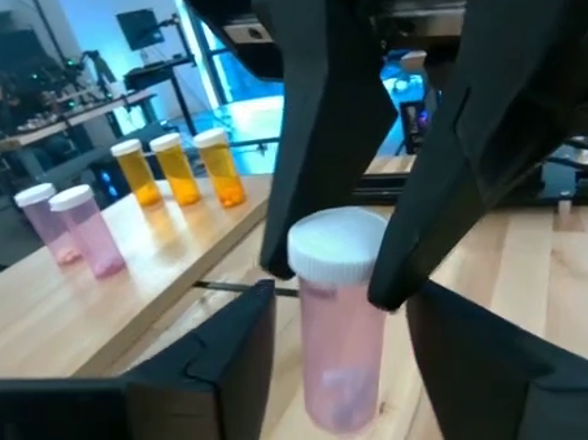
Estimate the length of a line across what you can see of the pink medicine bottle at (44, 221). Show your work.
Real span: about 6.3 cm
Endpoints: (31, 187), (61, 263)
Span in pixels = sqrt((61 - 31)^2 + (263 - 187)^2) = 82 px
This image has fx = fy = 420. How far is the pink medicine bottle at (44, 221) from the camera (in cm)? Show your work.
Distance = focal length * real span / span in pixels = 420 * 6.3 / 82 = 32.3 cm
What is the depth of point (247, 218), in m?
0.32
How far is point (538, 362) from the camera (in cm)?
6.2
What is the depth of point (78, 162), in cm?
316.2
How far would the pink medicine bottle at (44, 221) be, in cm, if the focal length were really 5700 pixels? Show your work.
Distance = focal length * real span / span in pixels = 5700 * 6.3 / 82 = 437.9 cm
